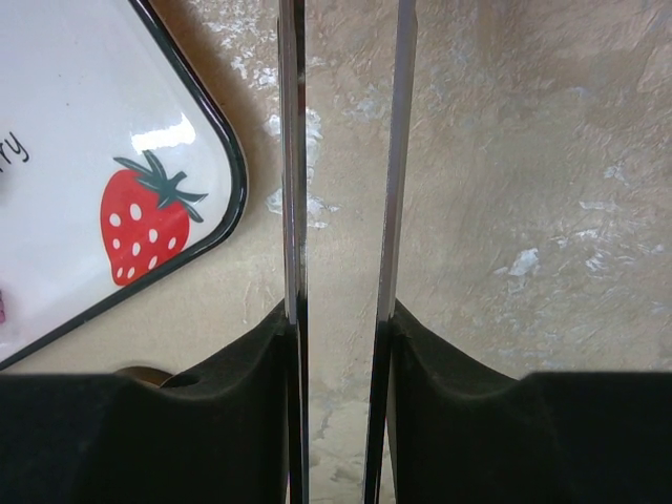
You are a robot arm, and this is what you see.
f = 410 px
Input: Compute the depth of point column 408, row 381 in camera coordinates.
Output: 7.3 cm
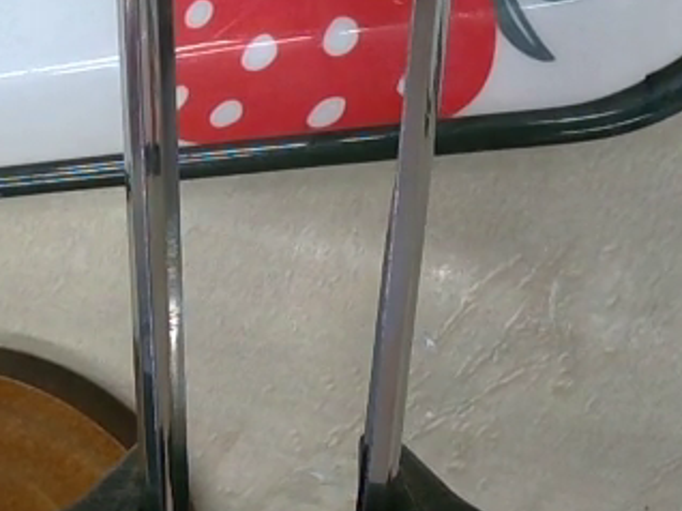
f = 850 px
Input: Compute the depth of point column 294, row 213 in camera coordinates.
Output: 19.2 cm
